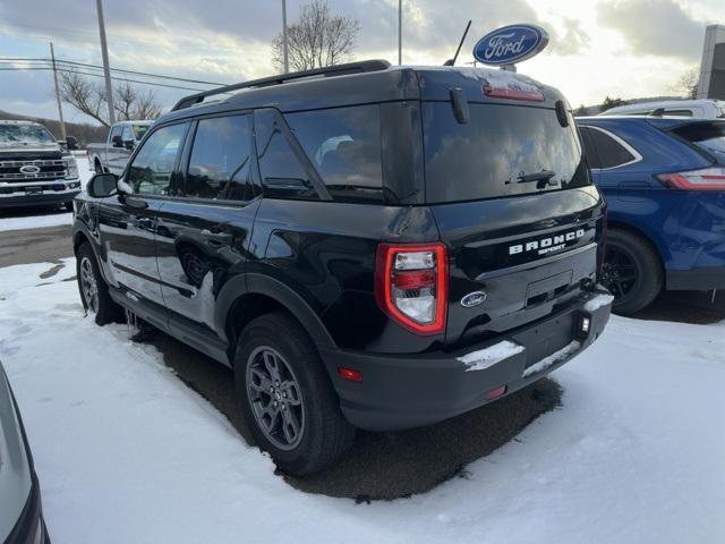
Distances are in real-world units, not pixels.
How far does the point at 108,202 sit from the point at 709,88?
32.4m

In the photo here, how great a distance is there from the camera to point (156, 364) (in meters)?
3.81

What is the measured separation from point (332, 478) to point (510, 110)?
201cm

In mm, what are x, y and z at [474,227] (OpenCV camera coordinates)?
(453, -182, 2129)

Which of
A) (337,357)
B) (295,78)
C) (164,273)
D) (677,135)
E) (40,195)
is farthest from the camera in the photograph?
(40,195)

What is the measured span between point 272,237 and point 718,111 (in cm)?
791

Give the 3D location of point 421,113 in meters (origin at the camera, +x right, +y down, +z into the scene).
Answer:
(0.24, -0.64, 2.11)

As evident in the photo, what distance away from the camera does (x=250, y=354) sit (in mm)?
2697

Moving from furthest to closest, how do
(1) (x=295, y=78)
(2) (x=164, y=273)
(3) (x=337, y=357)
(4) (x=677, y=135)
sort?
1. (4) (x=677, y=135)
2. (2) (x=164, y=273)
3. (1) (x=295, y=78)
4. (3) (x=337, y=357)

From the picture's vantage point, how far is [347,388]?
223 centimetres

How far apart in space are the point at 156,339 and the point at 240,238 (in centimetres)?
222

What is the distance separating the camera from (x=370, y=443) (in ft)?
9.63

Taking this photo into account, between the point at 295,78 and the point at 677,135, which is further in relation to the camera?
the point at 677,135

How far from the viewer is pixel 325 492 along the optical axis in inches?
99.2

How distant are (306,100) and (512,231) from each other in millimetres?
1131

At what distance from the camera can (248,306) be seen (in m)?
2.79

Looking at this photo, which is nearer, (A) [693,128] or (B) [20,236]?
(A) [693,128]

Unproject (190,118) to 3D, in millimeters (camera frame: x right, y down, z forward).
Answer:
(-1075, -961, 3281)

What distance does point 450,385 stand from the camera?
207 centimetres

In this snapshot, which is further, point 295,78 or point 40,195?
point 40,195

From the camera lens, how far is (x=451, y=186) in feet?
7.09

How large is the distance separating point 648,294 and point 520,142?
2.83m

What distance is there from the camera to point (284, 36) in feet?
69.3
